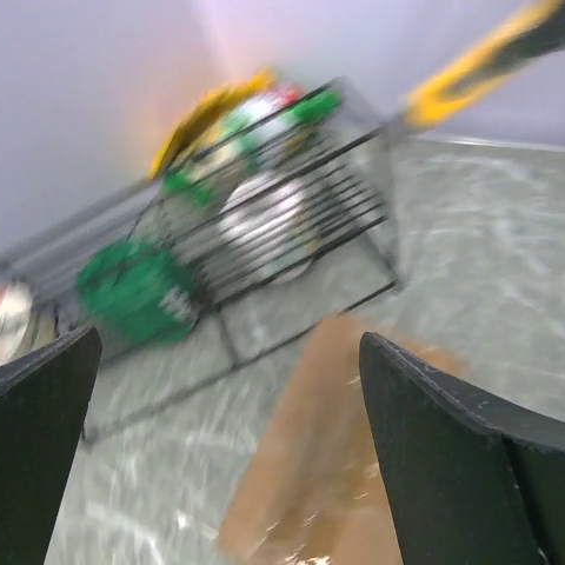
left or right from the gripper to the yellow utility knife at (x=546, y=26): right
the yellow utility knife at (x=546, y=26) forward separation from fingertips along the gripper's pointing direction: 0.154 m
